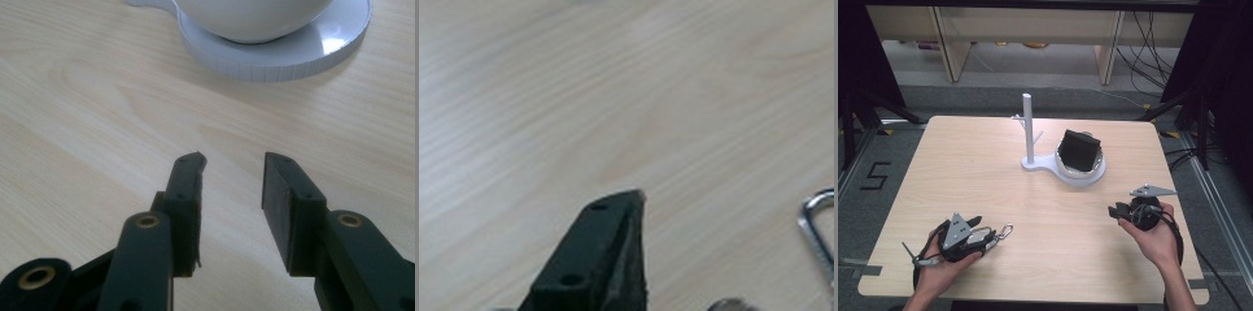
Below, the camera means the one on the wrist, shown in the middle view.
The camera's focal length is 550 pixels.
From where the picture was taken, the spot at (x=723, y=279) is about 15.2 centimetres away.
The 3D distance between the spot at (x=723, y=279) and the spot at (x=509, y=6) comes to 21.2 centimetres.
Along the camera's viewing axis, the spot at (x=592, y=152) is 20.5 centimetres out.
In the comparison between the spot at (x=678, y=183) and the spot at (x=475, y=41), the closer to the camera is the spot at (x=678, y=183).
The camera's distance to the spot at (x=585, y=56) comes out to 25.6 centimetres.
The camera depth at the spot at (x=509, y=6) is 30.8 centimetres.
The spot at (x=647, y=16) has a depth from the camera of 27.4 centimetres.
